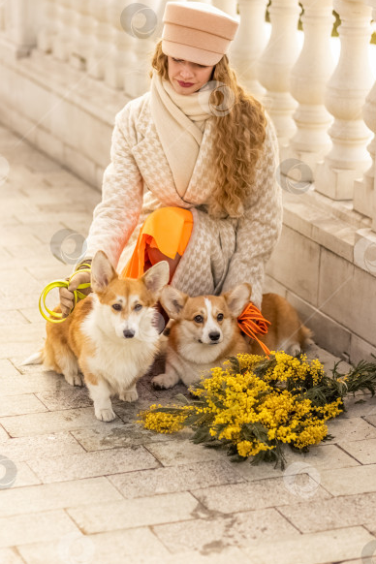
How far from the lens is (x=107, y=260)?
7.32 metres

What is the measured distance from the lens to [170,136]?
815 centimetres

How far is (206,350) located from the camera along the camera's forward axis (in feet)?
25.9

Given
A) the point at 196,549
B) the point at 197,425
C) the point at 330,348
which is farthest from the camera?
the point at 330,348

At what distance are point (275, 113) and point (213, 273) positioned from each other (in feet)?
5.36

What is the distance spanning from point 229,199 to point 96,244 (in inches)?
24.6

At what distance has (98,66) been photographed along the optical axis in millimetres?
13309

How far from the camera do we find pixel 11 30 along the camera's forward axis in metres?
15.9

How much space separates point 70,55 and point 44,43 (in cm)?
92

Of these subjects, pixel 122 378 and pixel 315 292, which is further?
pixel 315 292

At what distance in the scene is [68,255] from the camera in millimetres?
10906

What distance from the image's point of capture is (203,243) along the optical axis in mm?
8299

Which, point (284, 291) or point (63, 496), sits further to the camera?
point (284, 291)

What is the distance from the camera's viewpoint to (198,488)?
661 cm

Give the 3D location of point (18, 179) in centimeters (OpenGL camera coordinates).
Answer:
(-119, 72, -1353)

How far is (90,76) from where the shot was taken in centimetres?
1354

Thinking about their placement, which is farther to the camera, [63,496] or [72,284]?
[72,284]

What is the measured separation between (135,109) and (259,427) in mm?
2015

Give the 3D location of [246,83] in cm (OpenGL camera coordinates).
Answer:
(31, 106, -1028)

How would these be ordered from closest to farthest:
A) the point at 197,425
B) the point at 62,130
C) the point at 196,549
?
1. the point at 196,549
2. the point at 197,425
3. the point at 62,130

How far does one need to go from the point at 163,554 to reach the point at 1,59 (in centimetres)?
1065

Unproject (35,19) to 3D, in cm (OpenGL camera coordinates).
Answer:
(-122, 210, -1545)

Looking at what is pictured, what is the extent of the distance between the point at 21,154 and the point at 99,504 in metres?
8.51
